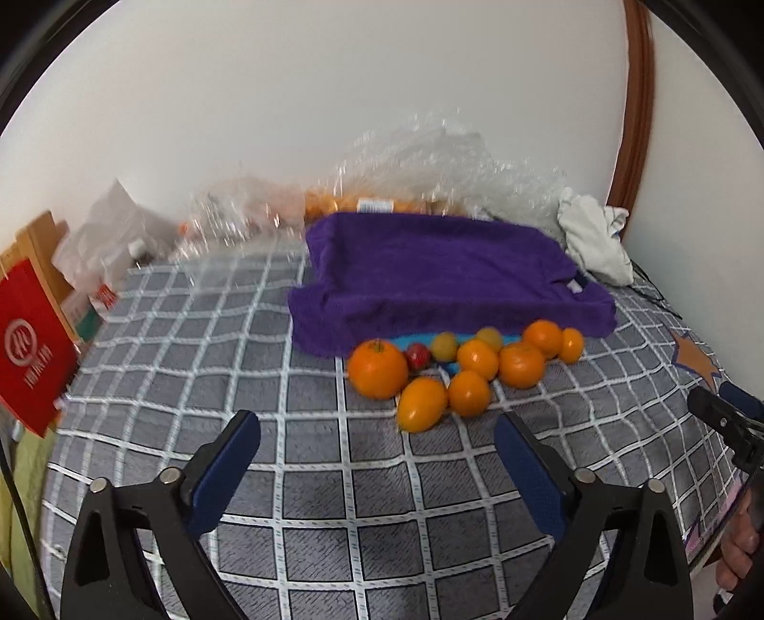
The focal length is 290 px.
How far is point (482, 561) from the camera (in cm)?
12.3
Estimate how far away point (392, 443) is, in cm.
18.4
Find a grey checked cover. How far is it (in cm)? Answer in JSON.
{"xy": [348, 517], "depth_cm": 14.4}
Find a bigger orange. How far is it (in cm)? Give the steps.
Position in the image: (377, 369)
Edge pixels: (356, 348), (398, 391)
Apparent size = sqrt((398 - 356)^2 + (391 - 348)^2) = 60 px
Real size: about 4.2 cm
Distance from the camera = focal length * real size / apparent size = 290 * 4.2 / 60 = 20.3 cm
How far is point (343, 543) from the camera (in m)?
0.132
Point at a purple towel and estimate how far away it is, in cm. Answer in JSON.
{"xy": [391, 274], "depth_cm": 32.6}
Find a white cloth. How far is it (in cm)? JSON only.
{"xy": [592, 227], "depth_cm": 37.3}
